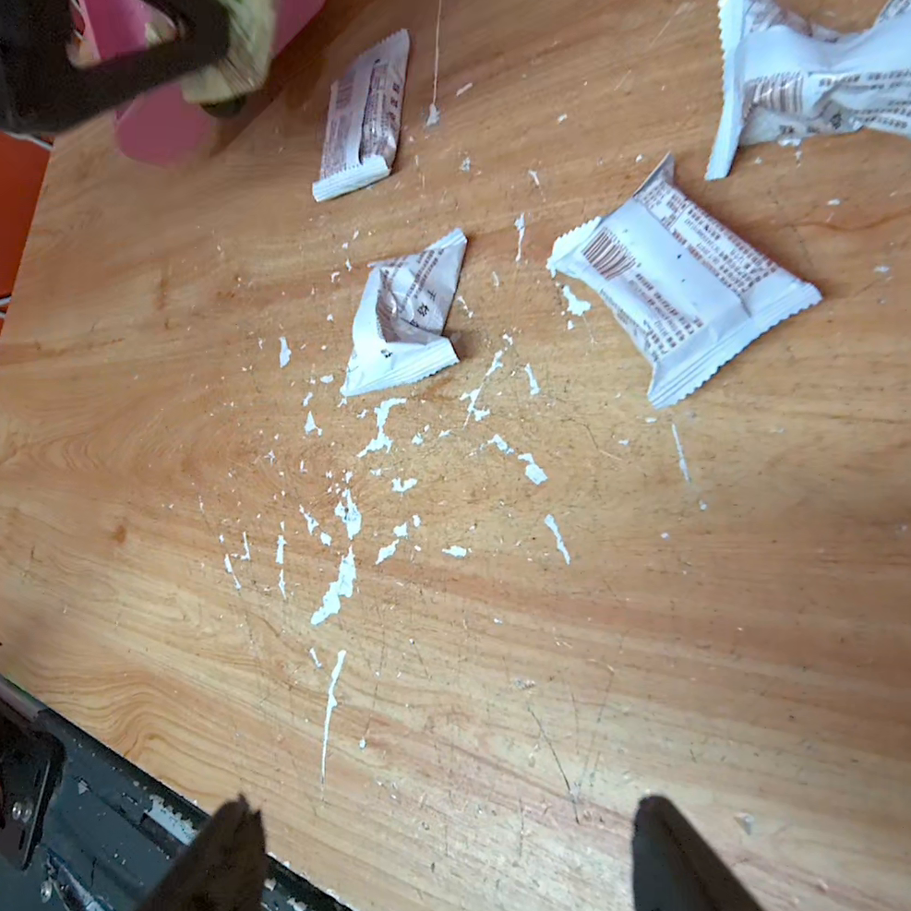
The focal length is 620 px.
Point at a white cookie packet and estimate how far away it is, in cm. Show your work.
Position in the image: (692, 289)
Opposite edges: (625, 203), (738, 351)
Apparent span = √((738 − 625)² + (351 − 203)²) = 186 px
True span ≈ 6.4 cm
Depth = focal length × true span / apparent span = 620 × 6.4 / 186 = 21.3 cm
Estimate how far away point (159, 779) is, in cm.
33.2
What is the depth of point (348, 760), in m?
0.262
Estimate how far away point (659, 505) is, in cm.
21.0
